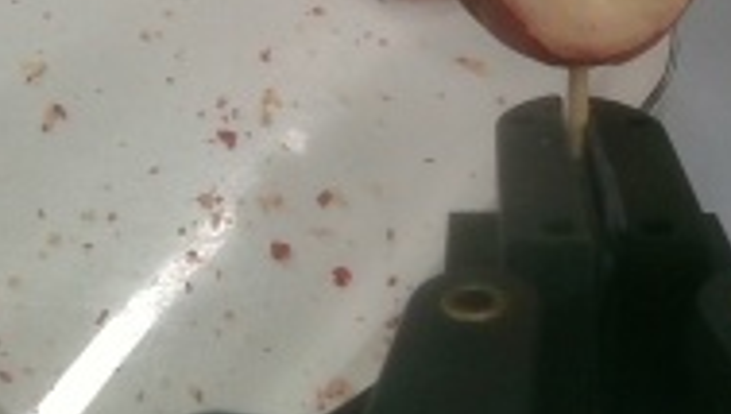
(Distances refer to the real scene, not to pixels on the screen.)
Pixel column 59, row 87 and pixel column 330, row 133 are 47 mm apart.
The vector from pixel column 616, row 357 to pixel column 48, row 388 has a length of 87 mm.
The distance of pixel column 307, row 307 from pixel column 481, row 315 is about 75 mm.
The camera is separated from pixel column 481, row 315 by 71 mm.
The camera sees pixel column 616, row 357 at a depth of 79 mm.
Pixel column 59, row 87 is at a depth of 152 mm.
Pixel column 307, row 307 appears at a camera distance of 143 mm.
